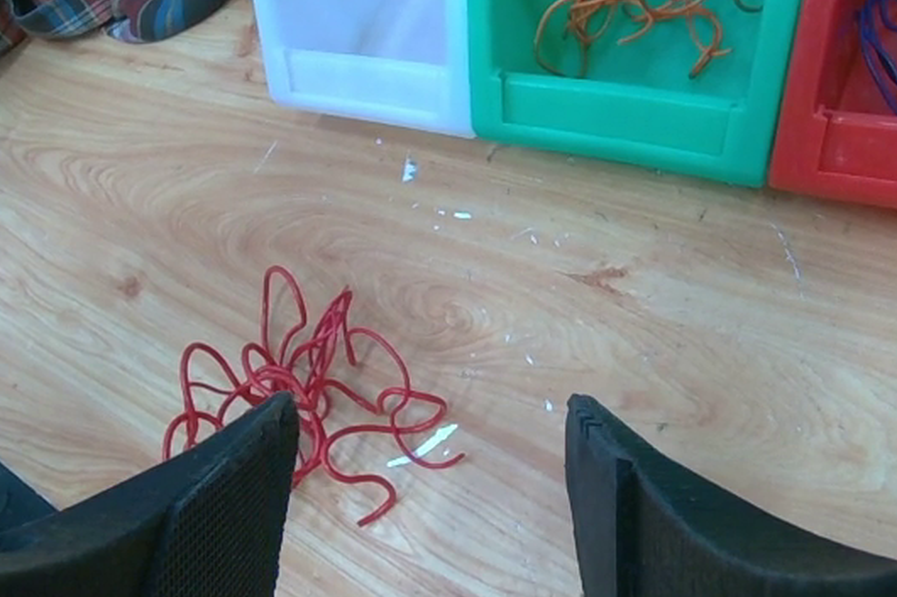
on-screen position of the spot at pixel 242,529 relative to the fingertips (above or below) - below
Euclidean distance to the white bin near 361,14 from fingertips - 309 millimetres
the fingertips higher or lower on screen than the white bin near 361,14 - lower
